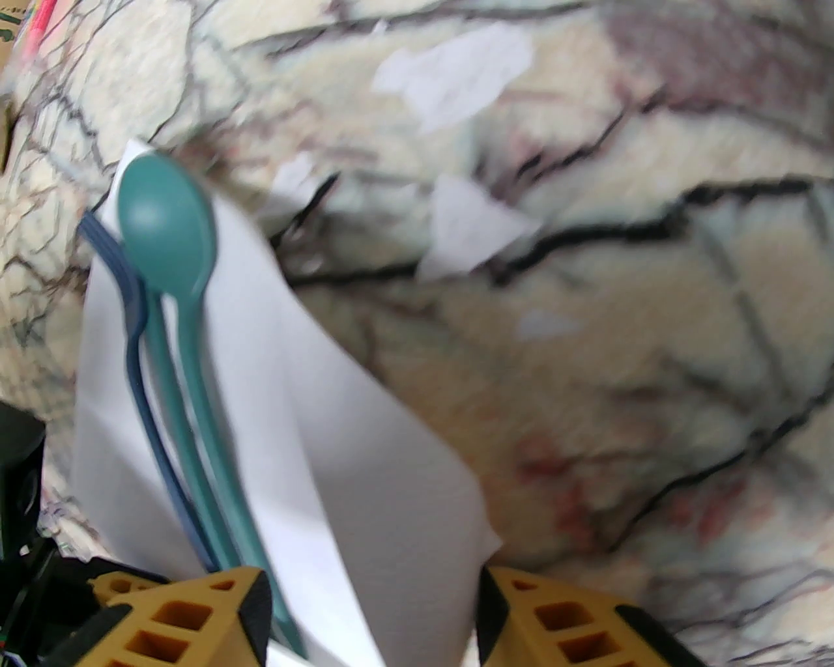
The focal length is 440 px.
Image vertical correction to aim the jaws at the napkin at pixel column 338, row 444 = up
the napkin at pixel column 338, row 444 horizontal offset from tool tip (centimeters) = 1.1 left
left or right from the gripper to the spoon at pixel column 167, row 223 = left
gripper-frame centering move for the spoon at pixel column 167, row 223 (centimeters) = 5.9 left, then 6.3 up
